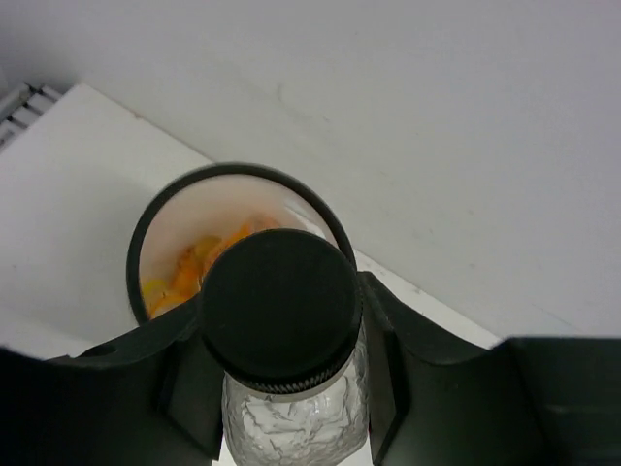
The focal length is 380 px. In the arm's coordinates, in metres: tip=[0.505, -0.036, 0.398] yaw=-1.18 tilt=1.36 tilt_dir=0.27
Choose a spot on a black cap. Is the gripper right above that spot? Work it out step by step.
Black cap: pixel (281, 301)
Spot straight below the gripper: (154, 374)
Offset right in the image ≈ -0.029 m, after correcting for the viewing angle (in raw pixels, the point is right of the landing spot)
Offset up in the image ≈ -0.025 m, after correcting for the viewing angle (in raw pixels, the point is above the landing spot)
Image right, in the arm's axes = (cos(yaw), sin(yaw)) = (cos(-1.18), sin(-1.18)) = (0.381, -0.925)
Image up, in the arm's axes = (-sin(yaw), cos(yaw)) = (0.925, 0.381)
Move = offset right × image right + offset up × image up = -0.029 × (0.381, -0.925) + (-0.025) × (0.925, 0.381) = (-0.034, 0.017) m
Target = tip + move = (0.505, -0.036) + (-0.034, 0.017) = (0.471, -0.019) m
Distance to move = √((-0.034)² + 0.017²) = 0.038 m
Lined up (within 0.02 m)? 0.038 ≥ 0.02, so no
